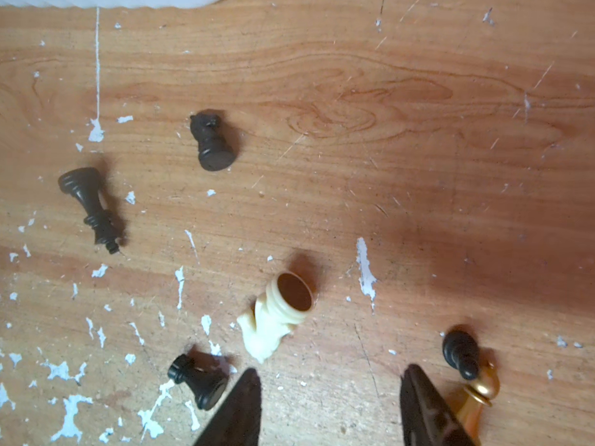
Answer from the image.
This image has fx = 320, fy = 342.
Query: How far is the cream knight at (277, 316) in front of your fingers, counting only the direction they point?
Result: 1.9 inches.
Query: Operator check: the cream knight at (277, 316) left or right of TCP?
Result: Left.
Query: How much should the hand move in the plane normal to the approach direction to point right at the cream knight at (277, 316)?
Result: 1.0 inches left; 0.9 inches down.
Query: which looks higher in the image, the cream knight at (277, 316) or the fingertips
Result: The cream knight at (277, 316).
